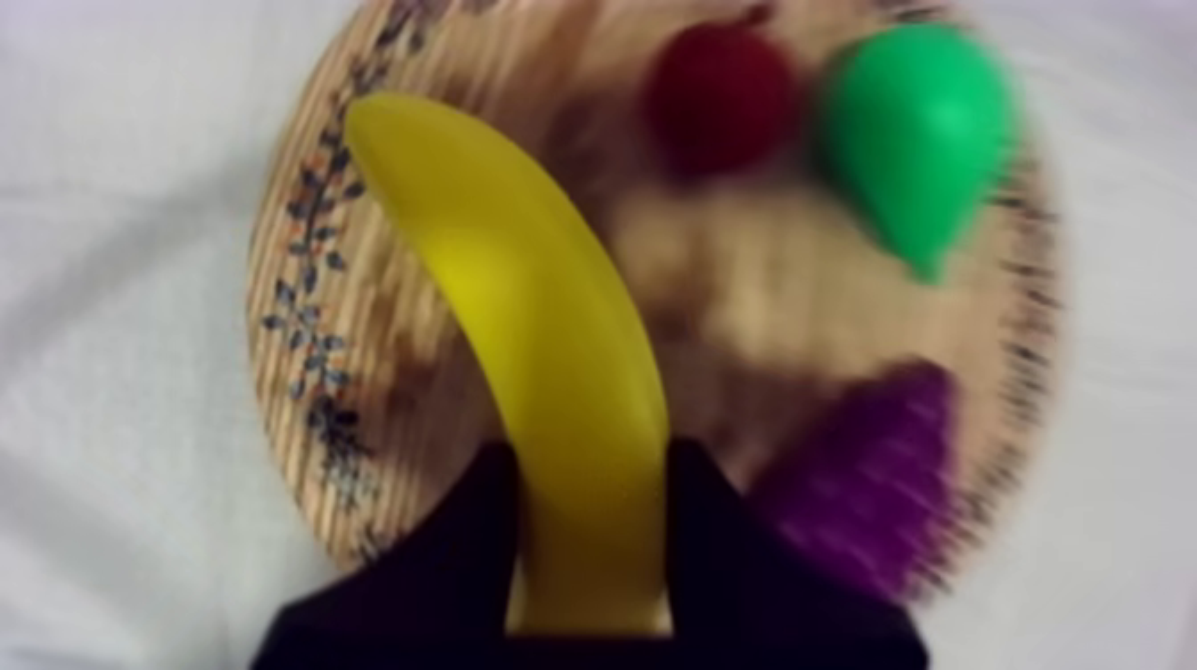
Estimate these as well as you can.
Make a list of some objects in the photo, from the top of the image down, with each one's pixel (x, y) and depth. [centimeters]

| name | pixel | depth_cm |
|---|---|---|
| red toy apple | [718, 98] | 18.0 |
| green toy fruit | [916, 125] | 17.9 |
| round wooden plate | [759, 296] | 22.9 |
| purple toy grapes | [866, 499] | 19.6 |

